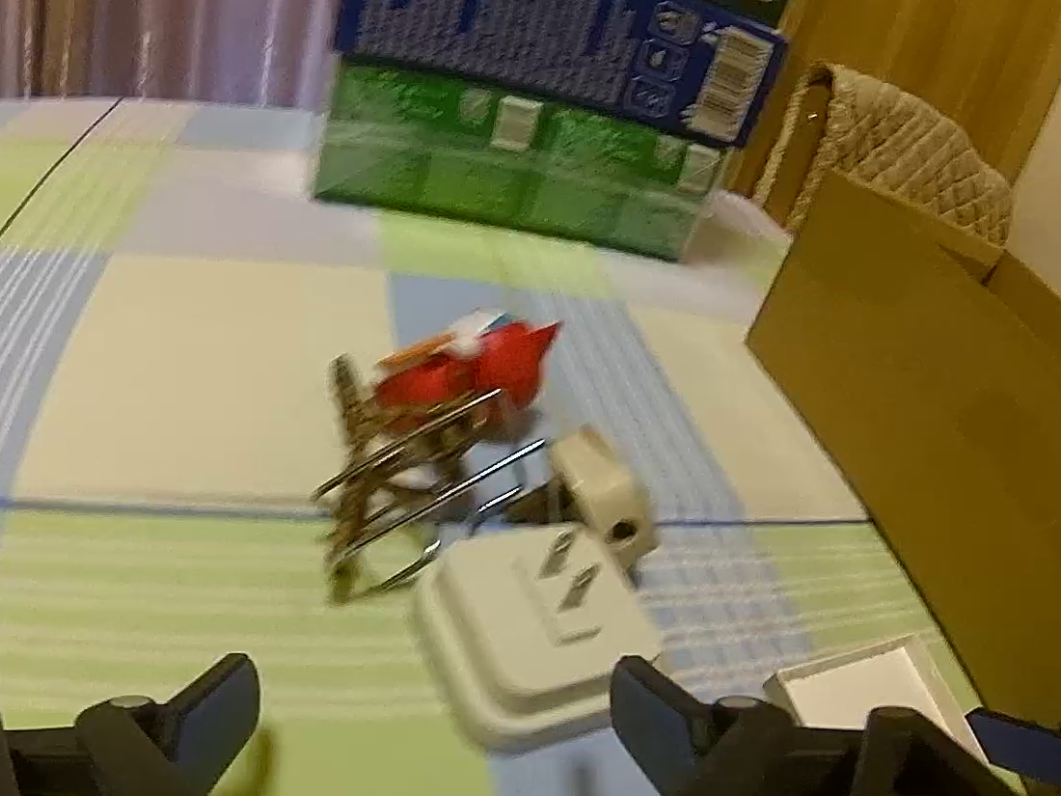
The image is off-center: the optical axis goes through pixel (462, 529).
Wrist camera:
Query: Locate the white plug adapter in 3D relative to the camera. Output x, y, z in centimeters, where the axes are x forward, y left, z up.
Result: 19.8, -2.5, -3.5
